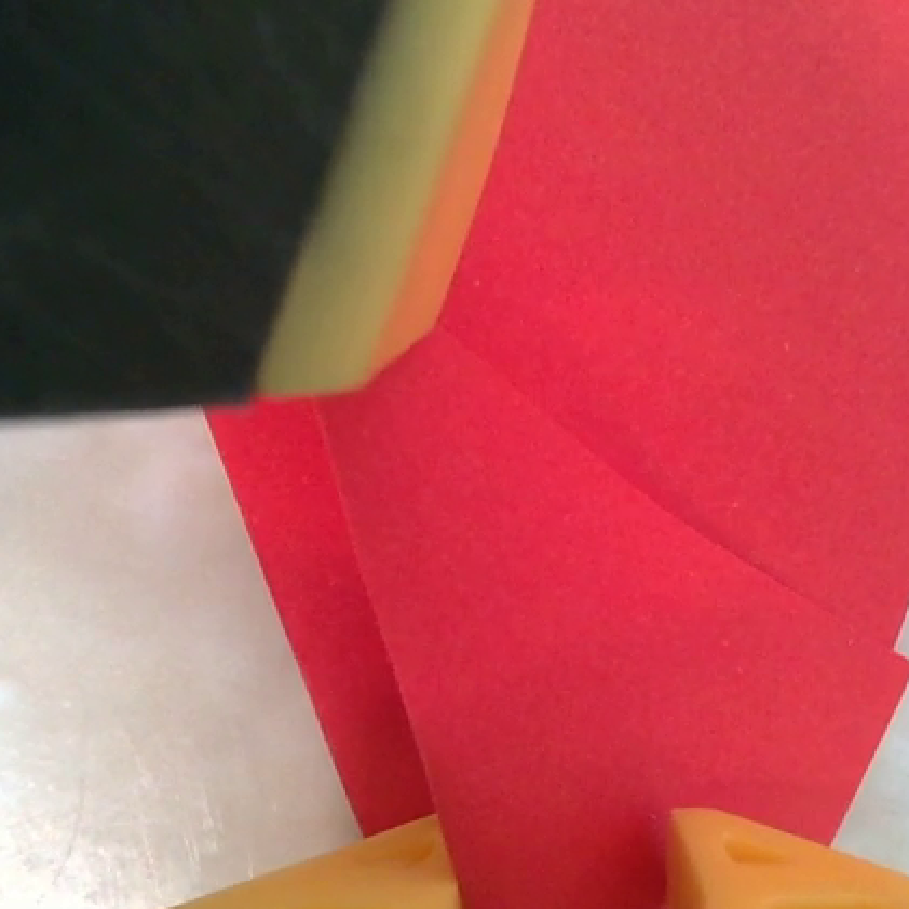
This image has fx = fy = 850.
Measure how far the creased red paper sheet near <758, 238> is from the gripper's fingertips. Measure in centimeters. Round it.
about 8 cm
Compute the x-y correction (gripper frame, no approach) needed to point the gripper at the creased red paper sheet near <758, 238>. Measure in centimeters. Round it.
2 cm to the right, 6 cm up
